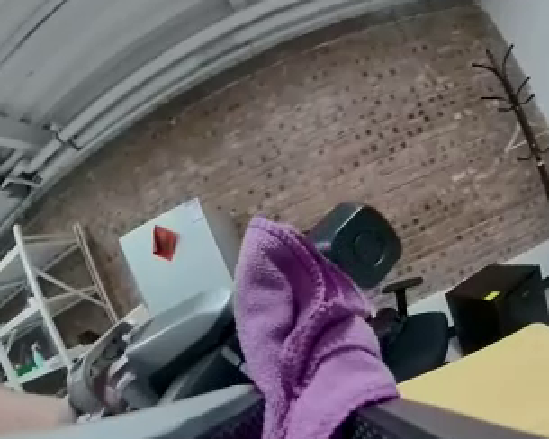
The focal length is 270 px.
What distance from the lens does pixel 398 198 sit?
1799 millimetres

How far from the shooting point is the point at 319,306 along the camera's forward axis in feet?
0.309

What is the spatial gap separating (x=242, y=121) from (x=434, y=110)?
1.421 metres

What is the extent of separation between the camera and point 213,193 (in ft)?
6.652

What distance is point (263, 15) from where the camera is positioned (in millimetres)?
1637

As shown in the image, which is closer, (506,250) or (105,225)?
(506,250)

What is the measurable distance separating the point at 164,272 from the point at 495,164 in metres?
2.365

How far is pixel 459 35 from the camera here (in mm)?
1747

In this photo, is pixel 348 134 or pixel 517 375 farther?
pixel 348 134

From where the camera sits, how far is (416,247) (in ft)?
5.787

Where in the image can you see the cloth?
(305,396)

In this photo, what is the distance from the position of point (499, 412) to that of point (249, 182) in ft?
6.154

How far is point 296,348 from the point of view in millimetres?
88

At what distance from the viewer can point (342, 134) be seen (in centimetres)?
188.3

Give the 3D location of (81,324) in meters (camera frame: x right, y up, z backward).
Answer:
(-1.802, -0.903, -2.126)

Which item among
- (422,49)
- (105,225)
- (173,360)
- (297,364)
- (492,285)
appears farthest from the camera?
(105,225)

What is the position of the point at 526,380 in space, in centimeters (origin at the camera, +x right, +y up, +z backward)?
(46.2, -28.1, -31.8)

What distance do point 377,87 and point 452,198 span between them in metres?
0.984
